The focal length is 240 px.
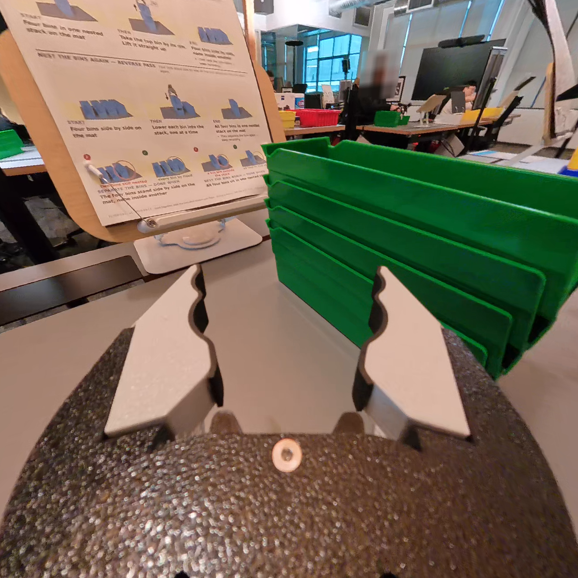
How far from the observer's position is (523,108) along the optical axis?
4966mm

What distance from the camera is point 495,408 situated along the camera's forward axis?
0.206 ft

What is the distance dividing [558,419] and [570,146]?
7106 millimetres

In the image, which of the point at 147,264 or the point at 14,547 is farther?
the point at 147,264

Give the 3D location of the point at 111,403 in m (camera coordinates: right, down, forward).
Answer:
(-0.046, 0.030, 0.063)

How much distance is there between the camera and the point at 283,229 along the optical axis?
0.31 meters

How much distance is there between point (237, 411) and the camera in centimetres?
23.0

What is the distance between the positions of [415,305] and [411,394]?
0.04 meters

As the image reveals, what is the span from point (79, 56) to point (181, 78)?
0.369 ft

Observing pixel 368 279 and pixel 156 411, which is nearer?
pixel 156 411

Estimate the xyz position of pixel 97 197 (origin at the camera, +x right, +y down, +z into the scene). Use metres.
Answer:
(-0.233, -0.112, 0.295)

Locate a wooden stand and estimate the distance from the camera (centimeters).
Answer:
(60, 160), 27.9 centimeters

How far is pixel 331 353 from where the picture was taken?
0.28 meters

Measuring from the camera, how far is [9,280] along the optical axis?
39.7 cm

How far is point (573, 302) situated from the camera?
35.3 cm

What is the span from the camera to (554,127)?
75.8cm

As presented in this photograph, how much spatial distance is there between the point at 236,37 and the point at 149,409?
0.53 meters

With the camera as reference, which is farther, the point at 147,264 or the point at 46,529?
the point at 147,264
